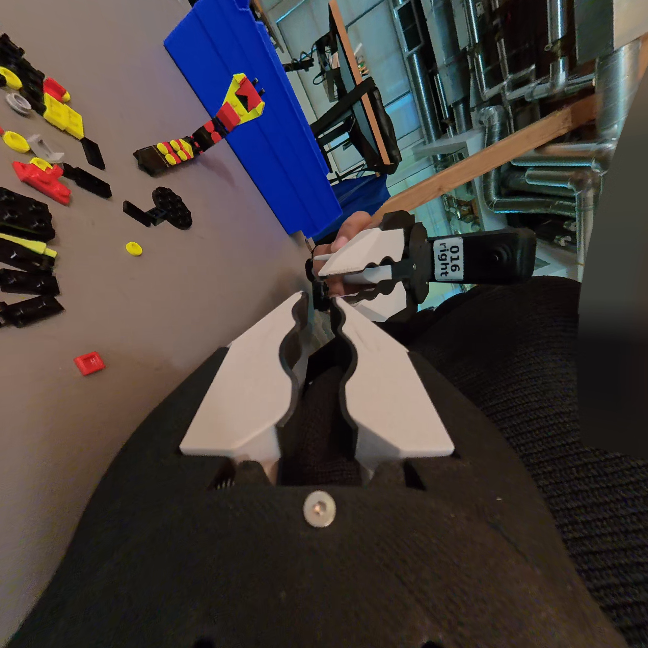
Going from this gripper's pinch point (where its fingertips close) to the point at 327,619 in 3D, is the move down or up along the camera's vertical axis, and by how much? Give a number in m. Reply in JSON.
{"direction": "down", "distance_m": 0.056}

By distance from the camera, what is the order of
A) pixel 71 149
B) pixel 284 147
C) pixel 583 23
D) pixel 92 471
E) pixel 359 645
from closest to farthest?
pixel 359 645, pixel 92 471, pixel 71 149, pixel 284 147, pixel 583 23

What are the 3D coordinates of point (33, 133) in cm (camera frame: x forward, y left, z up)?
(13.1, 14.0, 9.2)

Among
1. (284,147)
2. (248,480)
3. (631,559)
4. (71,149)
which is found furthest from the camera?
(284,147)

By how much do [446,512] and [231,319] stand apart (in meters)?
0.201

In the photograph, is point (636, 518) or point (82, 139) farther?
point (82, 139)

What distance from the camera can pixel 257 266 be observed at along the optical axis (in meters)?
0.309

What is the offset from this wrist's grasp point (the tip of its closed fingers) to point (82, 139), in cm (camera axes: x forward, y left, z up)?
(0.1, 13.6, 8.9)

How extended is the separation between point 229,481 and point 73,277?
12.3cm

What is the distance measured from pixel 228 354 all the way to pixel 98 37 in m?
0.286

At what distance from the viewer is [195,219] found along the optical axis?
9.08 inches

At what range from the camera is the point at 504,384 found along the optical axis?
0.209 meters

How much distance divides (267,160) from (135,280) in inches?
12.50

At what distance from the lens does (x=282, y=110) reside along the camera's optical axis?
0.346 metres

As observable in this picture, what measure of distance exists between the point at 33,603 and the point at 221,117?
308 mm

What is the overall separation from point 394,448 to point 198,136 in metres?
0.309

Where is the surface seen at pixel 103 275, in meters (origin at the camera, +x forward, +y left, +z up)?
(0.136, 0.110, 0.024)

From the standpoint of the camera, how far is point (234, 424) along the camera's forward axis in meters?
0.070

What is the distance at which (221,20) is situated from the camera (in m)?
0.289

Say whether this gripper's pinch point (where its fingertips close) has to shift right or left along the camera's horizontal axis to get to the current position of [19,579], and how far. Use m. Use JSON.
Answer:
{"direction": "left", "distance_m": 0.086}

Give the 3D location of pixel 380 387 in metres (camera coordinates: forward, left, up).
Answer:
(0.080, -0.017, -0.019)

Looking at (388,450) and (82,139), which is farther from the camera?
(82,139)

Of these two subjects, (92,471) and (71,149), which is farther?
(71,149)

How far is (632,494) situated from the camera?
0.138 meters

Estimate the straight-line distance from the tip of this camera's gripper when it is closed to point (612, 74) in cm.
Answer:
301.9

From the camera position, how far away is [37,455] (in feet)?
0.296

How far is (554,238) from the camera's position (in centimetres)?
299.1
